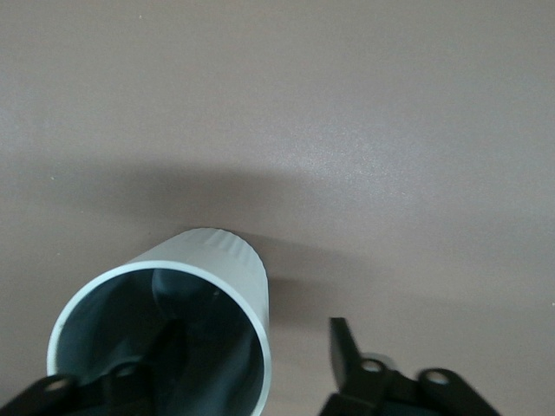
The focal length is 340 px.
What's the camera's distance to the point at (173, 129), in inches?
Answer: 8.0 inches or so.
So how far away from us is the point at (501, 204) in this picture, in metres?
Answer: About 0.210 metres from the camera.
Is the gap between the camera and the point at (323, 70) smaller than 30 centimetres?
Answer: yes
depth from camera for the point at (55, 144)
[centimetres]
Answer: Approximately 20.3 centimetres.
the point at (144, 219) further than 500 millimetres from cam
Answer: no
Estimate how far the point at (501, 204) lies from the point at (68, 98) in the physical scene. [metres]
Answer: Roughly 0.276 metres.
